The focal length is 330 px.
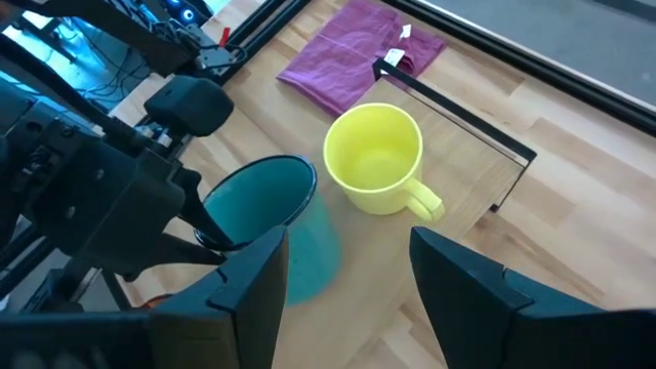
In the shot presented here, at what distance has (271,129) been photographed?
0.616 m

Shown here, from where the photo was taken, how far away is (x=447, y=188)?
349mm

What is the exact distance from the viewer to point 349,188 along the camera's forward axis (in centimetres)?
27.9

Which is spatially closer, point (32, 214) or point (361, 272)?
point (32, 214)

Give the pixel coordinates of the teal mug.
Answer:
(272, 219)

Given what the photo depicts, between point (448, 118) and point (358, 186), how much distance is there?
0.124 m

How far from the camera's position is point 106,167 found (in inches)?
6.94

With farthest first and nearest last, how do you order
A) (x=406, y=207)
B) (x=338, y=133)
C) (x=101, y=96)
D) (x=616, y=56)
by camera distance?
(x=101, y=96) → (x=616, y=56) → (x=406, y=207) → (x=338, y=133)

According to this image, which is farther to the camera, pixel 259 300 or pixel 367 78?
pixel 367 78

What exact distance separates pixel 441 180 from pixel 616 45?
173.0 centimetres

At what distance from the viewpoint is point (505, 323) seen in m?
0.063

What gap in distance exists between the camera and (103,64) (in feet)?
5.921

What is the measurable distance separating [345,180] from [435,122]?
124 mm

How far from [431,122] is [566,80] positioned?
0.285m

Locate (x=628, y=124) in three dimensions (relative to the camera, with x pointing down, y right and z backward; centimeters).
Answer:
(-8.4, 41.8, -45.7)

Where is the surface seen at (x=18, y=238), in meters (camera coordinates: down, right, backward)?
(0.109, -0.630, -0.672)

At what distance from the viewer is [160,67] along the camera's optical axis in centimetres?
55.9

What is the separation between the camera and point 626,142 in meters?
0.451
